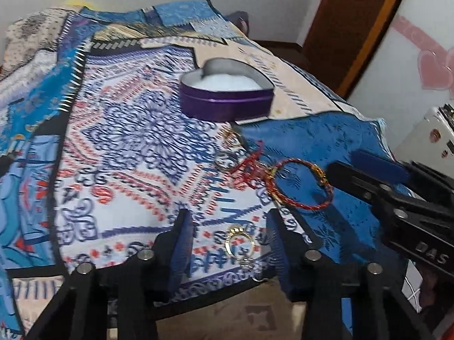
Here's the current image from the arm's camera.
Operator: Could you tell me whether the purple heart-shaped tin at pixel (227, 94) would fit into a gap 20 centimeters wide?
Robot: Yep
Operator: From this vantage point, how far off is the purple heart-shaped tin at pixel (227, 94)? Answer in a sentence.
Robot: The purple heart-shaped tin at pixel (227, 94) sits 19.3 centimeters from the camera.
